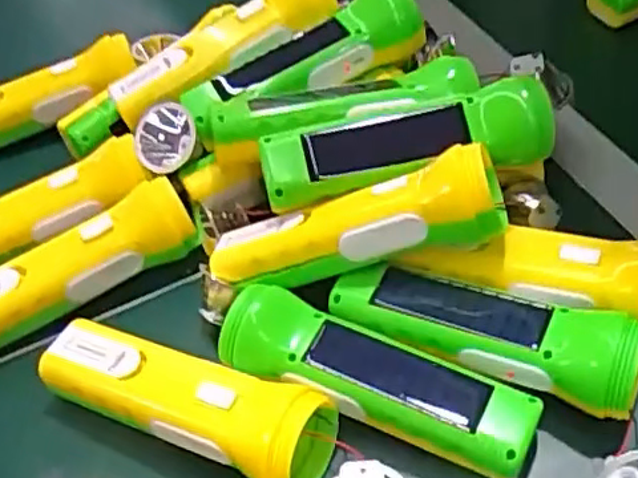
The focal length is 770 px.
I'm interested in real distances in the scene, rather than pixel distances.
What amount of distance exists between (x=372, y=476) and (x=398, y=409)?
0.034m

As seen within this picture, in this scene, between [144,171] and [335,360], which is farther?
[144,171]

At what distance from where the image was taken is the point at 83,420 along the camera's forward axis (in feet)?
1.425

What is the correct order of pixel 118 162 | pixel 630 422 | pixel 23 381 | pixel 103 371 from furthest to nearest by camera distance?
pixel 118 162, pixel 23 381, pixel 103 371, pixel 630 422

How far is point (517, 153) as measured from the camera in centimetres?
44.3

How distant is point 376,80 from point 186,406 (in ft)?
0.791

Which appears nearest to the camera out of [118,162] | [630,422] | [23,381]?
[630,422]

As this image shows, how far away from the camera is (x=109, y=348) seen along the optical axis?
1.374 ft

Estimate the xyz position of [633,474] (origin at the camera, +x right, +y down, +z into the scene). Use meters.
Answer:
(0.147, 0.110, 0.357)

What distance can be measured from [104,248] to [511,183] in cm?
24.9

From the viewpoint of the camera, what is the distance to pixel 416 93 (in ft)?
1.509

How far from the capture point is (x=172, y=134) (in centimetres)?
51.0

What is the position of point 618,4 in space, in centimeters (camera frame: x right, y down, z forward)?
(23.3, -18.2, 60.4)

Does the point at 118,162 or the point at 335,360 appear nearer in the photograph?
the point at 335,360

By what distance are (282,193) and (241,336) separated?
8.2 centimetres

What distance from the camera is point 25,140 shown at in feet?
1.972

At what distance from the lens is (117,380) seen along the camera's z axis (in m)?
0.401

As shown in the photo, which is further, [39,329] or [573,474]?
[39,329]

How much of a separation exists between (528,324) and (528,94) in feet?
0.441

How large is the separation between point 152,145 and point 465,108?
19.9cm

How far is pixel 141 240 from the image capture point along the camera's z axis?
47.4 cm

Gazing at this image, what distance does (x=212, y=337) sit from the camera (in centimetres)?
45.4

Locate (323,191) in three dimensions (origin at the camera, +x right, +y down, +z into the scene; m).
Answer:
(0.003, -0.026, 0.433)
